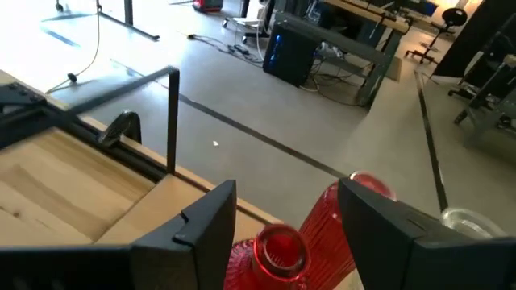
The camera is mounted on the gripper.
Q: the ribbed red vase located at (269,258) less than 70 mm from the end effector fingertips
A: yes
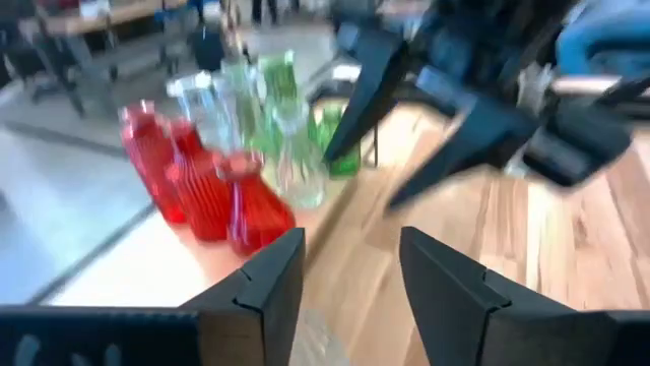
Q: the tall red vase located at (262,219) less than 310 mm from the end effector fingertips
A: yes
